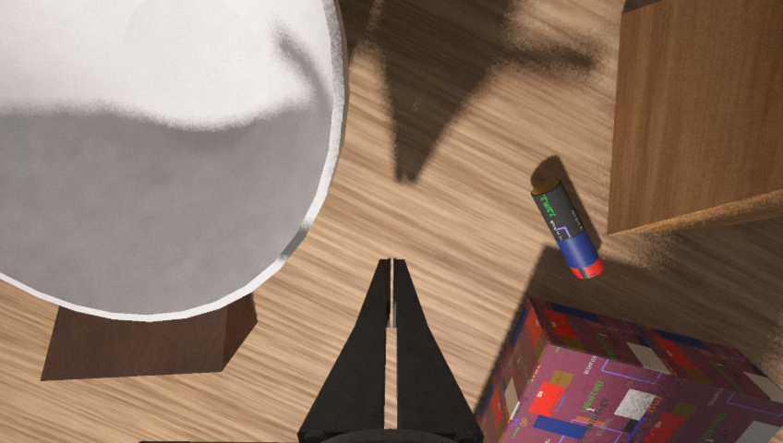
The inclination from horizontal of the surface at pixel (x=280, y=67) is 16 deg.
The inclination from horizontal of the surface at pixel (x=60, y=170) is 56 deg.
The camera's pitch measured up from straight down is 22 deg.
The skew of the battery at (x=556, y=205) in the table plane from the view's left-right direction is 57 deg.
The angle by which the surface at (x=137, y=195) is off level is 50 deg.
